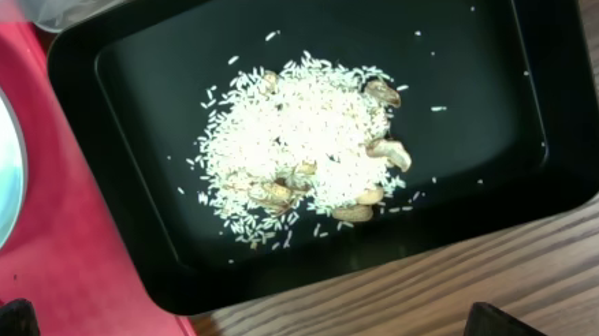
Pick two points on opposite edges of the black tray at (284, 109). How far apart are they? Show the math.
True size ≈ 27.2 cm
Opposite edges: (90, 166), (580, 24)
Size in pixels = sqrt((580 - 90)^2 + (166 - 24)^2) = 510 px
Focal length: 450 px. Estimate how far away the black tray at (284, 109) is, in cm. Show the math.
Depth = focal length * true size / size in pixels = 450 * 27.2 / 510 = 24.0 cm
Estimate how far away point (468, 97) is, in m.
0.262
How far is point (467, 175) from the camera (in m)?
0.273
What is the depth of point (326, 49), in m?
0.264
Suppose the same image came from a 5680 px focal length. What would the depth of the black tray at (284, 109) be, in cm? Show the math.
Depth = focal length * true size / size in pixels = 5680 * 27.2 / 510 = 302.9 cm
